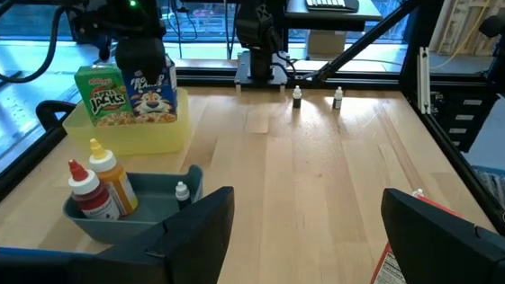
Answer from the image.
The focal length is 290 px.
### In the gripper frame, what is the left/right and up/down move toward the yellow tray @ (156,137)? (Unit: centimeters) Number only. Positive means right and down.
(-22.2, 9.5)

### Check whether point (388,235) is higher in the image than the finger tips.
no

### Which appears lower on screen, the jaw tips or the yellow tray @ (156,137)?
the jaw tips

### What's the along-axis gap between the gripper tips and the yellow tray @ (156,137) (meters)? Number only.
0.373

